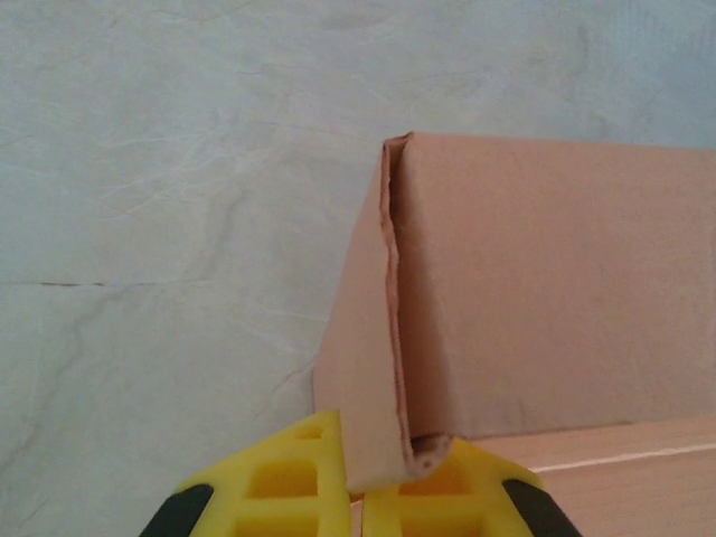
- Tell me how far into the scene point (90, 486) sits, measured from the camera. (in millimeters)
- ~113 mm.
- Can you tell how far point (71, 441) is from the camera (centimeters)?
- ~11.6 cm.
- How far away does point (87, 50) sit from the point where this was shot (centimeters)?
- ~18.0 cm.
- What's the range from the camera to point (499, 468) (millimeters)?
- ~66 mm.
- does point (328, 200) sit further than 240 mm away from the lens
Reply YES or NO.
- NO.
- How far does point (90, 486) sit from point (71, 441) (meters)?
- ~0.013 m.
